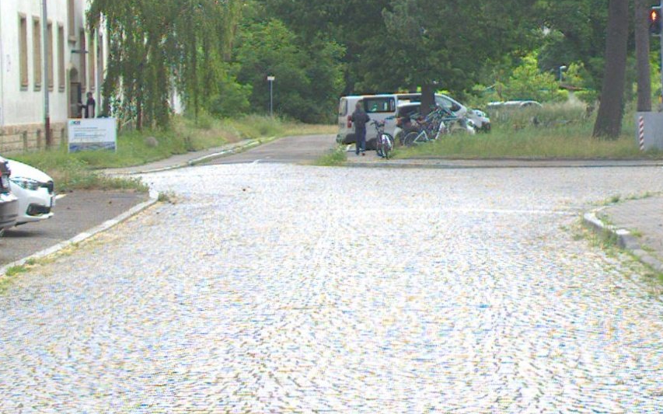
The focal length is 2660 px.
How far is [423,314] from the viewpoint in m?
18.4

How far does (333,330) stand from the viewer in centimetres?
1728

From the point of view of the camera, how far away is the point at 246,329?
1739 cm

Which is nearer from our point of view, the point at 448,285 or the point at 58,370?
the point at 58,370

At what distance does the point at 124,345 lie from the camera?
54.5 feet

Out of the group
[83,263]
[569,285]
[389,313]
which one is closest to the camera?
[389,313]

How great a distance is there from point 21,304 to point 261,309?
9.27 feet

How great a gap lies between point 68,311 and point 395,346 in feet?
14.5

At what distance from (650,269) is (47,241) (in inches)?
352

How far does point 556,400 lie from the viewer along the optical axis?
13.3 m

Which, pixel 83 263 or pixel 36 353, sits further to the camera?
pixel 83 263

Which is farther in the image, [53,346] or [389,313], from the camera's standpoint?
[389,313]

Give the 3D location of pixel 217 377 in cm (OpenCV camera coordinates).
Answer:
(-61, 91, 1437)

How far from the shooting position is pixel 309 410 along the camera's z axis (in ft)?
42.0

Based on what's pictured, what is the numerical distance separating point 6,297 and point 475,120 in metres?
52.7

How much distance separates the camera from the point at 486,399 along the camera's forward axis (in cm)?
1334

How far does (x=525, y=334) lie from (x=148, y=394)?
154 inches

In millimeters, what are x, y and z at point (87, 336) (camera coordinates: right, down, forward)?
(-1580, 837, 17335)

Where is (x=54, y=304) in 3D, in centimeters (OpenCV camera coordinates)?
(-215, 75, 2077)

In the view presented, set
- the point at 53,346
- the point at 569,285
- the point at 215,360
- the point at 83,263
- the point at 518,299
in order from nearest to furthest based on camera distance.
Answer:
the point at 215,360
the point at 53,346
the point at 518,299
the point at 569,285
the point at 83,263

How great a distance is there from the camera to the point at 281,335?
55.3 ft

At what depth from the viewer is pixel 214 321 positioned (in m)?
18.2

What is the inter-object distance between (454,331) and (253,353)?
73.2 inches
